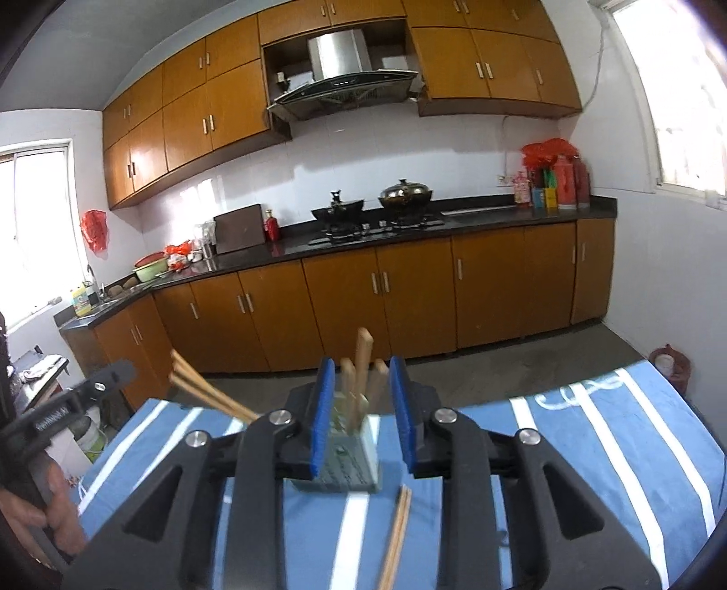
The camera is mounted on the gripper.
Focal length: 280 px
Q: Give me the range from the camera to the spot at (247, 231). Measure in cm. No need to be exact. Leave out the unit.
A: 188
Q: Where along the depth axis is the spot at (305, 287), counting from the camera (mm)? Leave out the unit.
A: 1459
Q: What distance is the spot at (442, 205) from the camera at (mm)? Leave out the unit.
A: 1801
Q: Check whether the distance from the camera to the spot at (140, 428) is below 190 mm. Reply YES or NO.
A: NO
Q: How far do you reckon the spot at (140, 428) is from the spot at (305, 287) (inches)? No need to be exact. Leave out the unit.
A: 43
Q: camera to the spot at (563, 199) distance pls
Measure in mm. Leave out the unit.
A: 1387
